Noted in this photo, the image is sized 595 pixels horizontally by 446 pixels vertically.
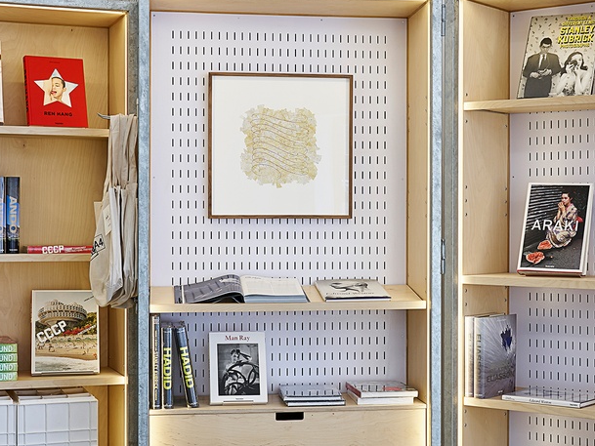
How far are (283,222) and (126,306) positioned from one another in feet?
2.09

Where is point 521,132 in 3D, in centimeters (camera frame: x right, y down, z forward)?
(82, -33, 388)

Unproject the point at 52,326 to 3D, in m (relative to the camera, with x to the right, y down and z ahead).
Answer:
(-0.92, 0.39, 4.04)

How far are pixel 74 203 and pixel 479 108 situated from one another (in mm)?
1605

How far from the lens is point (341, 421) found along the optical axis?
3.63 metres

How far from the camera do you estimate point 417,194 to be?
375cm

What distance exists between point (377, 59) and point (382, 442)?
1.38 m

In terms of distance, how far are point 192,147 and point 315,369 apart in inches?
36.4

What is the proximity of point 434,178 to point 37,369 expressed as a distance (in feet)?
5.39

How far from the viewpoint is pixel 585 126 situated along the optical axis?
3751 mm

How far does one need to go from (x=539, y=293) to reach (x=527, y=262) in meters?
0.27

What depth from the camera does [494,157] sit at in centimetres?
381

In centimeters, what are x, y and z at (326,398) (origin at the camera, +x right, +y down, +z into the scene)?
(10, 61, 368)

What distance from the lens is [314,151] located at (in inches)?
150

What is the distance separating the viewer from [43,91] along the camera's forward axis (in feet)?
13.0

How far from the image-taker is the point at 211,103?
149 inches

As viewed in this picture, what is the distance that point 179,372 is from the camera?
369 centimetres

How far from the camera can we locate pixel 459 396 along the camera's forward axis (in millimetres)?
3652
